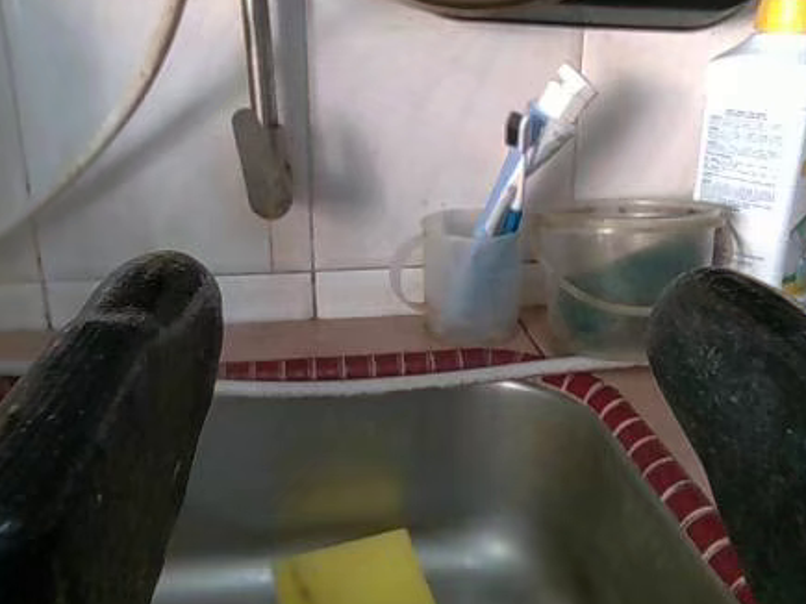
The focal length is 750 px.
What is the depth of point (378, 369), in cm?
48.8
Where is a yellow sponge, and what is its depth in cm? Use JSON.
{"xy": [354, 595], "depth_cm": 46.9}
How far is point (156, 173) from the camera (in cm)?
51.0
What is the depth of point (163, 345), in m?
0.079
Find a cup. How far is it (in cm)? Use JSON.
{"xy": [469, 302], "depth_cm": 49.7}
